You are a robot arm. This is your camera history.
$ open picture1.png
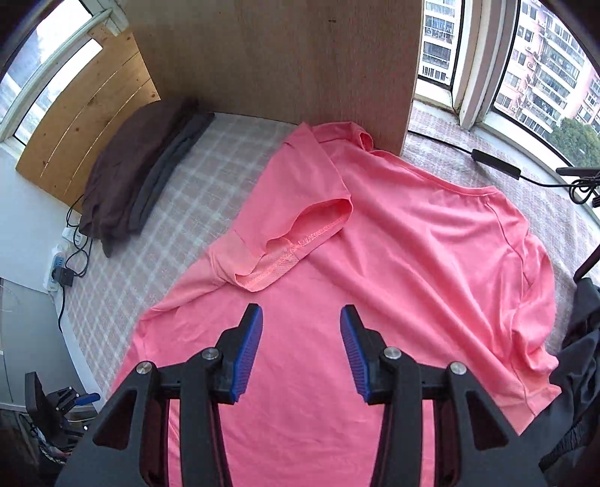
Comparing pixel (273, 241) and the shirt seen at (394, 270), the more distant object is pixel (273, 241).
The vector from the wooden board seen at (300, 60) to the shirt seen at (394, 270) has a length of 0.251 m.
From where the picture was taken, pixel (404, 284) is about 0.202 m away.
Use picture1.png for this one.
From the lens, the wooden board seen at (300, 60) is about 0.195 m away.
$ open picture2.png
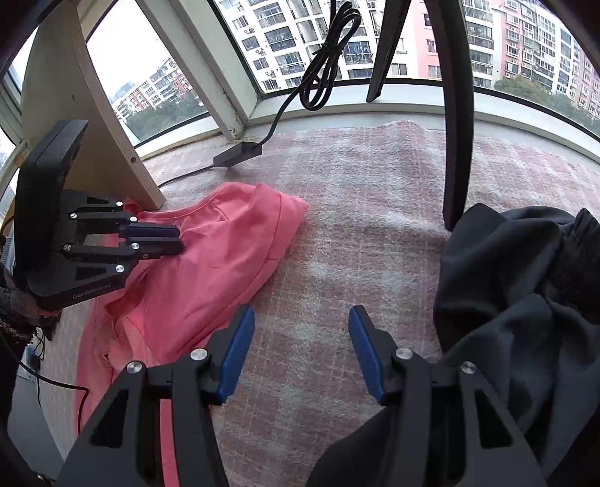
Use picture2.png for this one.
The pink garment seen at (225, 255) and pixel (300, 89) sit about 0.131 m from each other.
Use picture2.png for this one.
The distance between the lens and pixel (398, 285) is 0.130 m.
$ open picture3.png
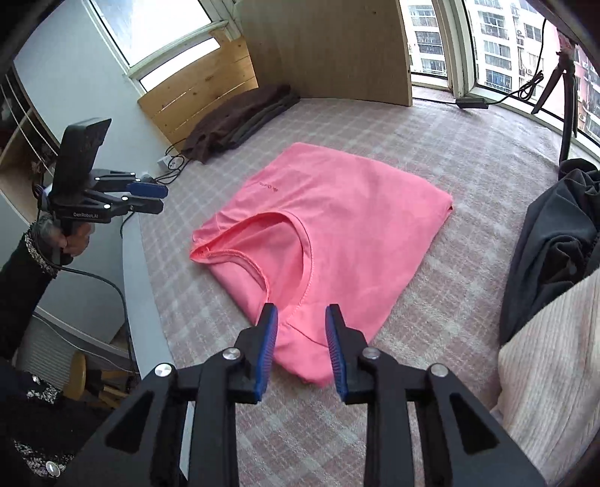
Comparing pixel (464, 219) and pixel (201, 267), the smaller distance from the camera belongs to pixel (464, 219).
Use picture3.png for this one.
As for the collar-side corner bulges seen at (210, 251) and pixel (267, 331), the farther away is the collar-side corner bulges seen at (210, 251).
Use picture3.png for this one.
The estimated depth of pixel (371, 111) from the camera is 0.385 m.
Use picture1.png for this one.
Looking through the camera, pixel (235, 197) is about 0.280 m away.
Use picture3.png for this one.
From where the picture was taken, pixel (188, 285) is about 0.283 m away.
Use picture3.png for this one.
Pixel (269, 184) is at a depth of 0.307 m.
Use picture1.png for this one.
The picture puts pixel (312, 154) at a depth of 0.255 m.
